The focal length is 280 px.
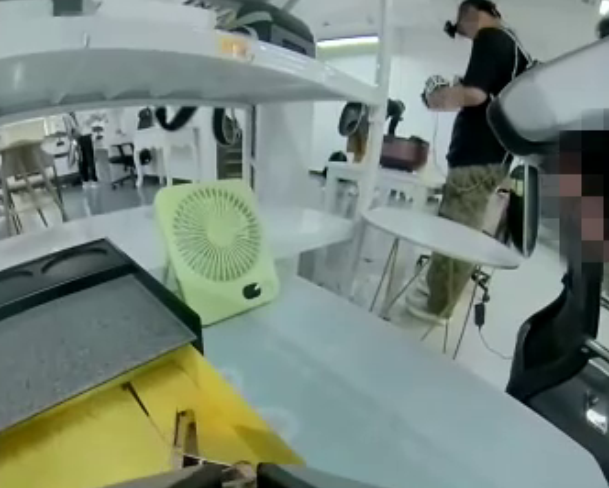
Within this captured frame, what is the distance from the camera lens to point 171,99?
3.036 feet

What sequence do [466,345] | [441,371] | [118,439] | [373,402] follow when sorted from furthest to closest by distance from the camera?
[466,345], [441,371], [373,402], [118,439]

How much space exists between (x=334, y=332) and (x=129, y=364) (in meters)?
0.230

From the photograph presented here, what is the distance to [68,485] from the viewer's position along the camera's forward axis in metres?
0.091

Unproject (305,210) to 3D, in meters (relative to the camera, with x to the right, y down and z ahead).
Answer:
(0.005, -0.131, 1.113)

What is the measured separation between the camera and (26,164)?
1509 millimetres

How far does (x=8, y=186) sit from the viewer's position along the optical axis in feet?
5.044

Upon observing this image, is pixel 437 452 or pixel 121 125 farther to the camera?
pixel 121 125

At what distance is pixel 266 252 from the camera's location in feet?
1.212

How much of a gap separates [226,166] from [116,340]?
331.8 cm

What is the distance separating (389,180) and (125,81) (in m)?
1.195

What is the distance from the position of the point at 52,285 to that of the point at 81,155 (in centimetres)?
523.2

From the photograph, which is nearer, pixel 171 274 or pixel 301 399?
pixel 301 399

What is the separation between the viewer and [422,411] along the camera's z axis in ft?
0.728

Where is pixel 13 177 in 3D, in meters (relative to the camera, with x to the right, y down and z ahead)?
(-2.185, -0.732, 1.509)

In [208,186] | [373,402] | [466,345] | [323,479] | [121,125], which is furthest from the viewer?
[121,125]

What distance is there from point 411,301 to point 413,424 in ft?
5.333

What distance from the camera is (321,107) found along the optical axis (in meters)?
4.832

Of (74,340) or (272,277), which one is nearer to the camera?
(74,340)

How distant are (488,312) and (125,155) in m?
4.941

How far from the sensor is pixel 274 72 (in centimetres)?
63.9

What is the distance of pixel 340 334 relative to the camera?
1.028ft

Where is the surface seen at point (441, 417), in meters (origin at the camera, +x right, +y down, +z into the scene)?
(0.135, 0.148, 0.218)
